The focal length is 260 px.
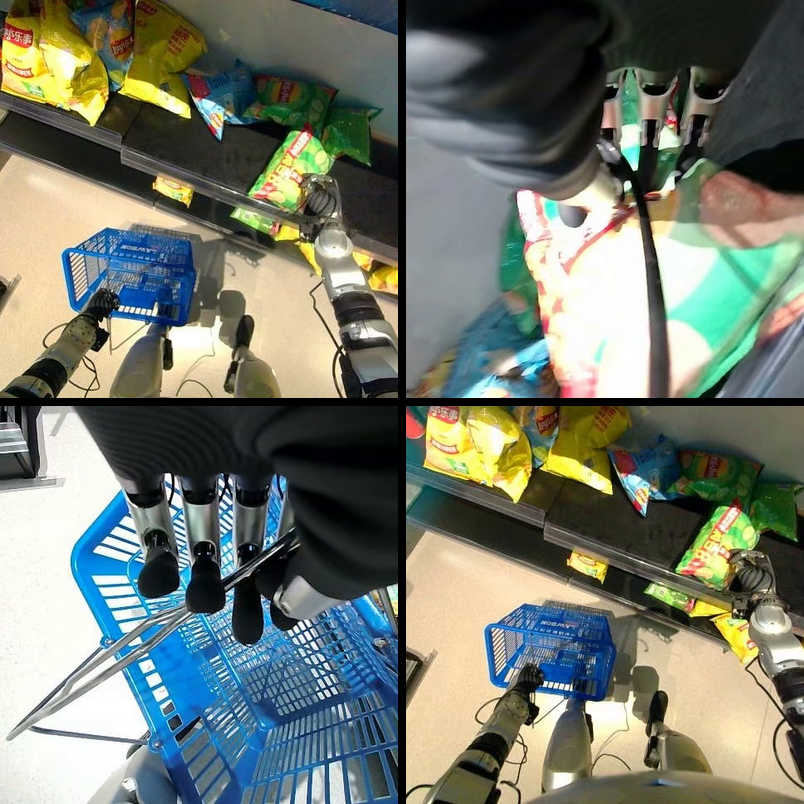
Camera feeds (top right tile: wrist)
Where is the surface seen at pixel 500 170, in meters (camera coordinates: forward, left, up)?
(0.074, 0.029, 0.008)

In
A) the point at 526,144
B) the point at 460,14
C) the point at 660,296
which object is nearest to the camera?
the point at 460,14

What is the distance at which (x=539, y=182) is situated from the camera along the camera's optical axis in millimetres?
80

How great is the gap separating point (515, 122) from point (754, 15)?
0.190 feet

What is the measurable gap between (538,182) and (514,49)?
4.1 cm

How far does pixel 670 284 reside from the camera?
13.2cm

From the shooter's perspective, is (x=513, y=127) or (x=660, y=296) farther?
(x=660, y=296)

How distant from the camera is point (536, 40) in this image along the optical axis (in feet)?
0.149

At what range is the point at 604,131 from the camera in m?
0.145

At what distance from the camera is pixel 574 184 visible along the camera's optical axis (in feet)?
0.299

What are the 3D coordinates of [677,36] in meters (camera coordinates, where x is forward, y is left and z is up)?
(0.062, -0.017, 0.038)

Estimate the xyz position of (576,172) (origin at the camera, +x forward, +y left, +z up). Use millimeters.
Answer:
(84, 9, 9)

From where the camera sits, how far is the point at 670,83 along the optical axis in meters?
0.122

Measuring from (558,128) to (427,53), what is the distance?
0.027m

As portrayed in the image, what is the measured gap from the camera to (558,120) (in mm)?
60

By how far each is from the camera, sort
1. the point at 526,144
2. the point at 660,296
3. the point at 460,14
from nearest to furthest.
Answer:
the point at 460,14
the point at 526,144
the point at 660,296

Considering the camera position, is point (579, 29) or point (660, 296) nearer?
point (579, 29)

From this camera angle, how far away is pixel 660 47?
66 millimetres

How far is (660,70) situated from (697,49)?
0.46 inches

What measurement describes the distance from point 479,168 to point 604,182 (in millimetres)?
55

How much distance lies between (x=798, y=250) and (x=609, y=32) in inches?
5.19

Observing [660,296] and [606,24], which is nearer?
[606,24]

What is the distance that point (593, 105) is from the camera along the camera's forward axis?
2.60 inches
